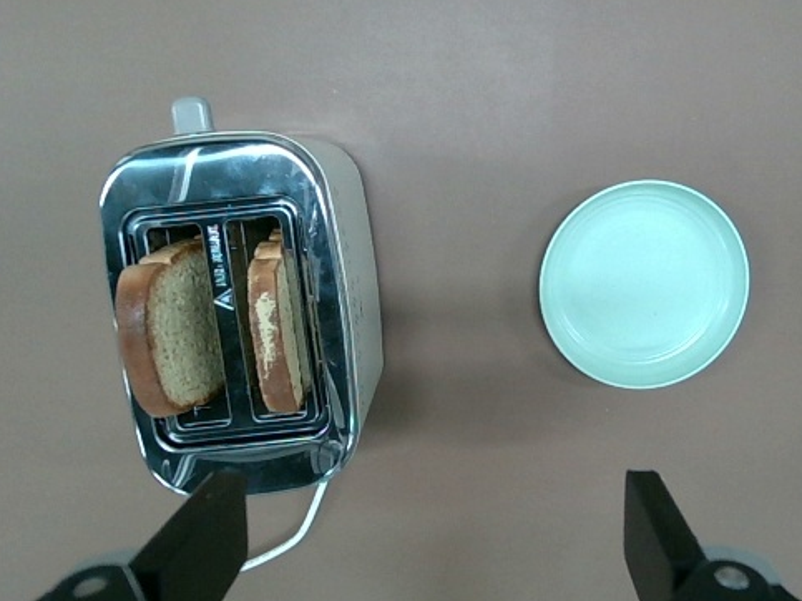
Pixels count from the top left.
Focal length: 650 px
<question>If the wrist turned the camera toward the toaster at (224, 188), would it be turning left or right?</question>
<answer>left</answer>
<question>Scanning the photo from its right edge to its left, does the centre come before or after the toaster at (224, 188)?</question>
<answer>before</answer>
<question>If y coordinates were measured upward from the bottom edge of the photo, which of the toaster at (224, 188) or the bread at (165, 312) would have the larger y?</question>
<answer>the toaster</answer>
